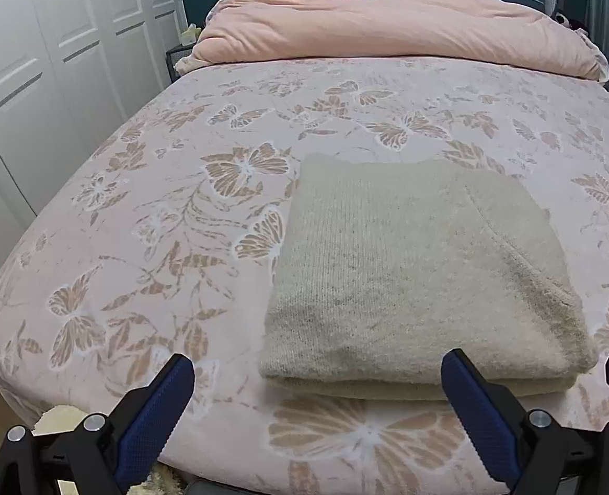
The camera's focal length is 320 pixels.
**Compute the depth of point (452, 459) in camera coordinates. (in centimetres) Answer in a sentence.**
Point (452, 459) is at a depth of 18.1 centimetres.

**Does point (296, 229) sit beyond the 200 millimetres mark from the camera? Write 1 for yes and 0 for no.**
1

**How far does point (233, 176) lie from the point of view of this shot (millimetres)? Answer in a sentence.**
Point (233, 176) sits 442 millimetres from the camera.

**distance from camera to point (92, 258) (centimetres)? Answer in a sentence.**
From where the picture was taken, point (92, 258) is about 35.0 centimetres away.

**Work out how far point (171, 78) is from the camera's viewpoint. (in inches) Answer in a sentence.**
The camera is separated from point (171, 78) by 68.4 inches.

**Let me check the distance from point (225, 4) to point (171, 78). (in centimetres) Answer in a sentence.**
Measured point to point, point (225, 4) and point (171, 78) are 79.8 centimetres apart.

